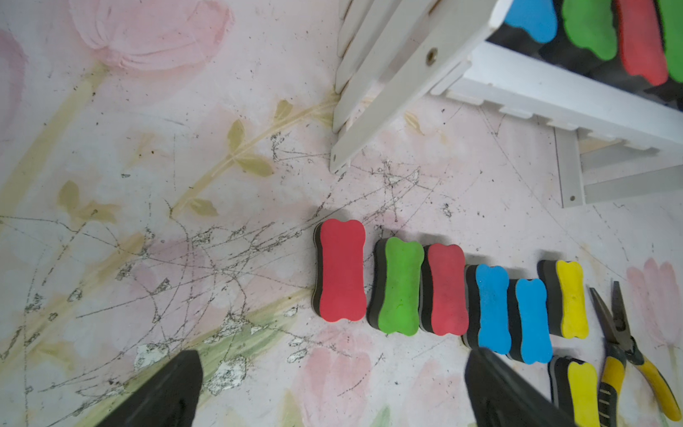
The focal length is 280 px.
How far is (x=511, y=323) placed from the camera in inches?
10.64

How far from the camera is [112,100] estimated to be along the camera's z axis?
19.6 centimetres

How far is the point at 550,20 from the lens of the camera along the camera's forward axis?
0.128m

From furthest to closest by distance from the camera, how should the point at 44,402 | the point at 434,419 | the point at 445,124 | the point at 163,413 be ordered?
the point at 445,124
the point at 434,419
the point at 44,402
the point at 163,413

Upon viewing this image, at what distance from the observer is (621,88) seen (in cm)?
15.2

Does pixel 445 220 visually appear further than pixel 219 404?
Yes

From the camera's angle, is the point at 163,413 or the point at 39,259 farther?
the point at 39,259

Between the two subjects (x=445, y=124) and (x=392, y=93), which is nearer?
(x=392, y=93)

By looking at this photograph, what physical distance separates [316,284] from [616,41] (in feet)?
0.732

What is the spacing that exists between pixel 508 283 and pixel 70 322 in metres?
0.338

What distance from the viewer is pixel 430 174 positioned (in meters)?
0.281

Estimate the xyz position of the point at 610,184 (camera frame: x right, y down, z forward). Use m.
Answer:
(0.281, -0.029, 0.301)

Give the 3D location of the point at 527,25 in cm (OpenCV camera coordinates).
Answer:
(8.1, -7.7, 12.3)

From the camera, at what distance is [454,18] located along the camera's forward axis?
107mm

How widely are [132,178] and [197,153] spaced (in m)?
0.046

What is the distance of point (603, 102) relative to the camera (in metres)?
0.146

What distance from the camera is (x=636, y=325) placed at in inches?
13.67

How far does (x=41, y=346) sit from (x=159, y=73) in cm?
18.6

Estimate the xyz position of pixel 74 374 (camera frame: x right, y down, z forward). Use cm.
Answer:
(-16.3, 9.2, 16.9)

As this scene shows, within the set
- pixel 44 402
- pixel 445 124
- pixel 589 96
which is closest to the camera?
pixel 589 96

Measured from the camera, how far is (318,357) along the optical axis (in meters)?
0.220

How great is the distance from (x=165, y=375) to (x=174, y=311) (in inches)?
5.14

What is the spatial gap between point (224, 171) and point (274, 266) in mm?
79
